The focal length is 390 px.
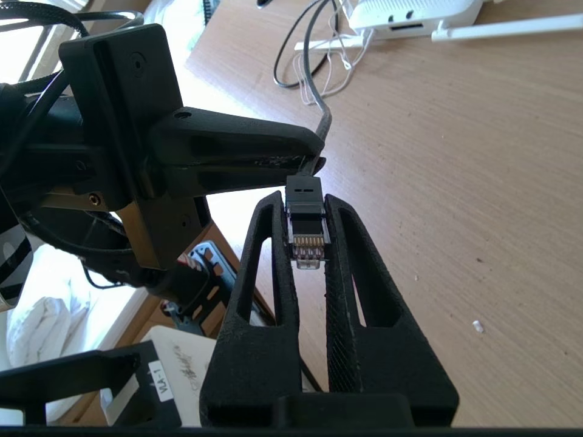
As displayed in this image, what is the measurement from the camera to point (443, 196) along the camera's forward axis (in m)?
0.446

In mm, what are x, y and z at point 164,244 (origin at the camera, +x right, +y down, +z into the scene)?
(-63, 13, 192)

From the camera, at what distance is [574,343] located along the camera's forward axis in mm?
329

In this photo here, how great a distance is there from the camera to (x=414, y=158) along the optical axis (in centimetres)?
48.9

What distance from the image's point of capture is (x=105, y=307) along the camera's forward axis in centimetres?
151.4

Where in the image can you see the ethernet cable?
(308,231)

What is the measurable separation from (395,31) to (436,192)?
0.848ft

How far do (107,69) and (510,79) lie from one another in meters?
0.431

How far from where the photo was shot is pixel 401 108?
52.9cm

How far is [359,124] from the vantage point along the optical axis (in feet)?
1.882

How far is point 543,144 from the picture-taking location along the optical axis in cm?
39.4

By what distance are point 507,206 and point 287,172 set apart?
316 mm

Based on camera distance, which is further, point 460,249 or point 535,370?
point 460,249

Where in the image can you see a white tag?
[160, 380]

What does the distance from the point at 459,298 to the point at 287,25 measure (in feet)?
2.126

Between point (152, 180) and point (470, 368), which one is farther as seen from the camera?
point (470, 368)

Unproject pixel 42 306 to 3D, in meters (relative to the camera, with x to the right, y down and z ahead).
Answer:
(-1.014, 0.358, 1.536)

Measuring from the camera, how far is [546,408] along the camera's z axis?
327mm

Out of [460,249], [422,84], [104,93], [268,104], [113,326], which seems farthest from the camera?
[113,326]

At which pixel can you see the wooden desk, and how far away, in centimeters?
(518,242), 38.1 centimeters
